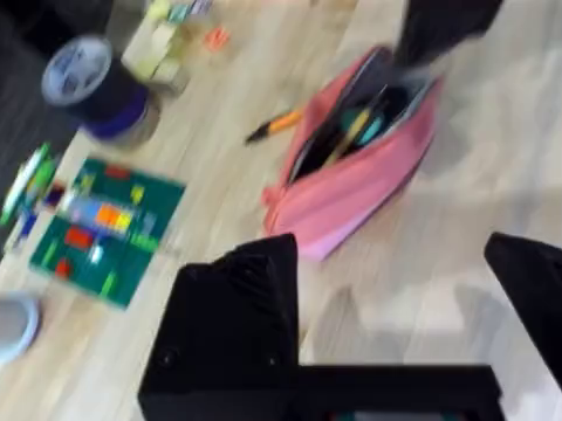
Which is farther out, point <54, 74> or the bag at <358, 156>? Answer in JSON. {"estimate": "point <54, 74>"}
Compute the depth of point <115, 68> in camera coordinates. [cm] Answer in JSON. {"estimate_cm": 48.9}
Let me know the depth of point <294, 75>. [cm] Answer in JSON. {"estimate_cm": 52.7}
distance the bag at <358, 156> and point <159, 173>
[cm] Answer in JSON. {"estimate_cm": 27.5}
